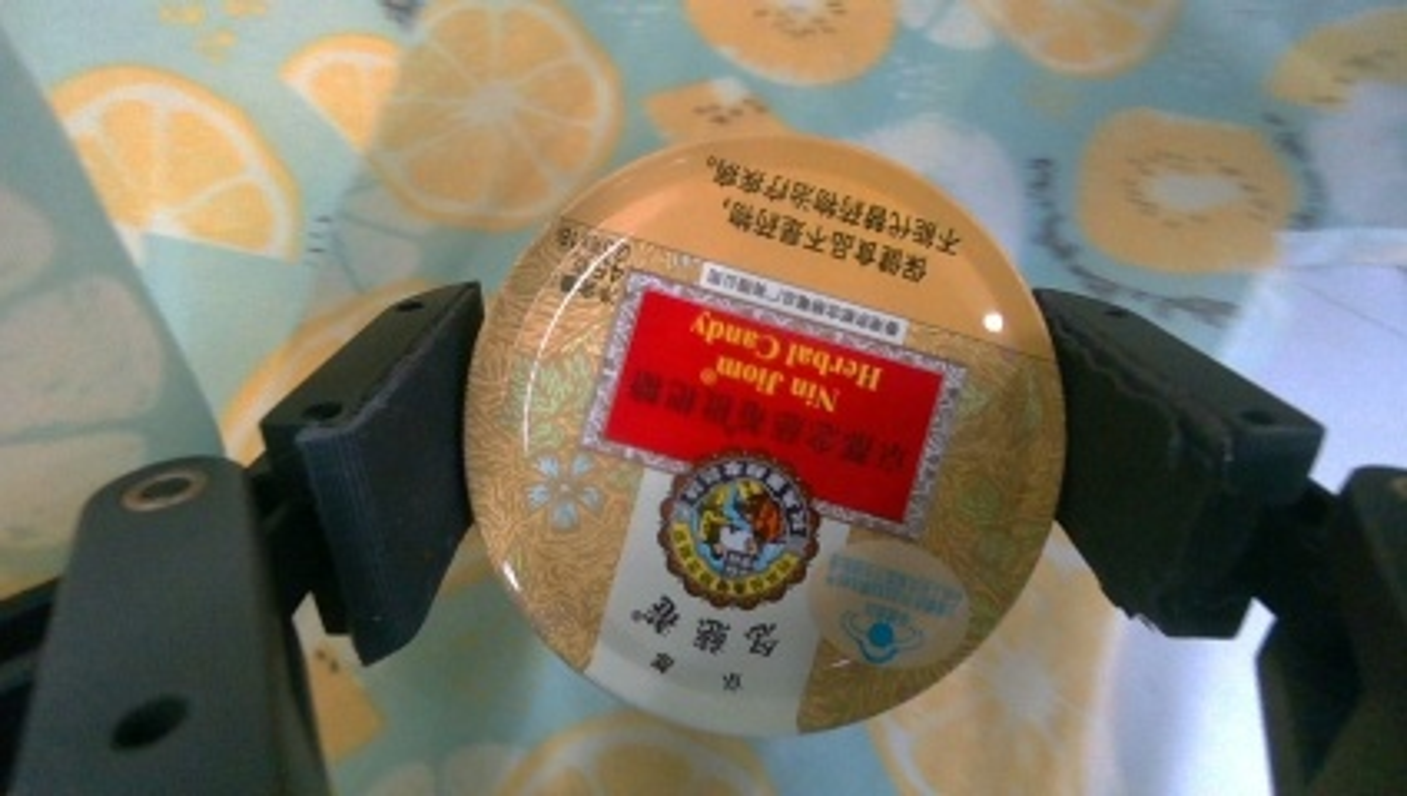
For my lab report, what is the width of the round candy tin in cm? 6.4 centimetres
